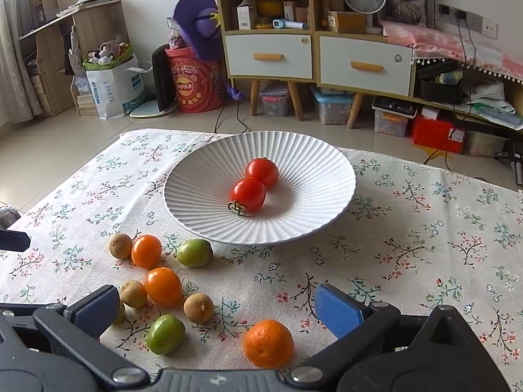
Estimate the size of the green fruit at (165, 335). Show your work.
Real size ≈ 2.7 cm
Opposite edges: (151, 325), (180, 346)
Apparent size = √((180 − 151)² + (346 − 325)²) = 36 px
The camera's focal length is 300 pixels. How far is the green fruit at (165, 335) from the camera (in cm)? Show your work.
Distance from the camera = focal length × real size ÷ apparent size = 300 × 2.7 ÷ 36 = 22.5 cm
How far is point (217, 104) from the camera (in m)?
1.413
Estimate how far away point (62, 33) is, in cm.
163.3
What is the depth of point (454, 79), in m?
0.734
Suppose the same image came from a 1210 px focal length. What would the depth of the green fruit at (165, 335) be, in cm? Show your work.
Distance from the camera = focal length × real size ÷ apparent size = 1210 × 2.7 ÷ 36 = 90.8 cm
